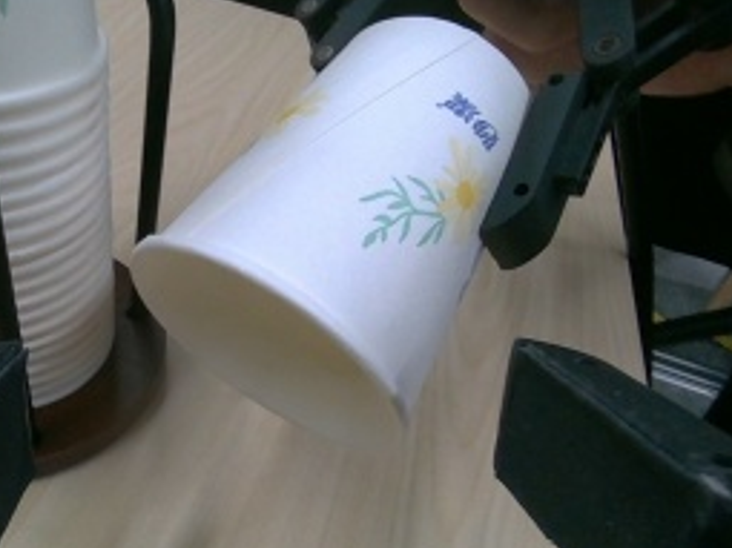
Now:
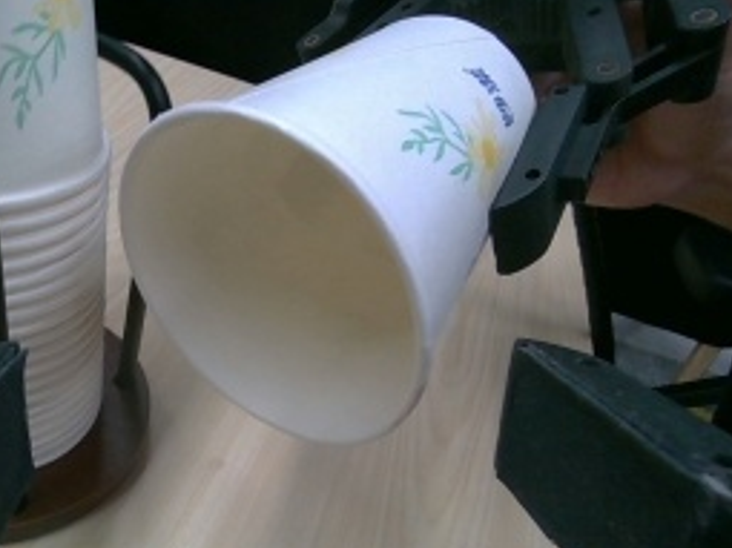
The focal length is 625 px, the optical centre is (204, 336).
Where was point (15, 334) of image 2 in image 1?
[17, 259]
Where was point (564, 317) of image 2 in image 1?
[597, 237]
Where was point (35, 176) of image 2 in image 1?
[25, 72]
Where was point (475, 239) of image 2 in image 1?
moved
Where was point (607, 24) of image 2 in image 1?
out of view
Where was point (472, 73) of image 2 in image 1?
moved
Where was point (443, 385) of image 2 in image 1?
[471, 308]
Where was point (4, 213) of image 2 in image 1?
out of view
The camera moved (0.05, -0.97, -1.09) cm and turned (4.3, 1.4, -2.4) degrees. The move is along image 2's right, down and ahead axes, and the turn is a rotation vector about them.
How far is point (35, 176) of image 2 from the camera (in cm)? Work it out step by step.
Match in image 1: (25, 72)
Lens distortion: small
Without the rotation = (25, 72) rotated by (-4.3, -1.4, 2.4) degrees = (24, 117)
Disparity in y = 117 - 176 = -59 px
Pixels from centre = 117 - 336 = -219 px
Depth = (focal length * move down - pixels from centre * move ahead) / disparity = (625 * (-0.97) - (-219) * (-1.09)) / (-59) = (-606.25 - 238.71) / (-59) = -844.96 / (-59) = 14.3 cm
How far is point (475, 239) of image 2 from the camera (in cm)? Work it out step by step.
Match in image 1: it moved, so can't triangulate
Estimated depth: about 11.9 cm
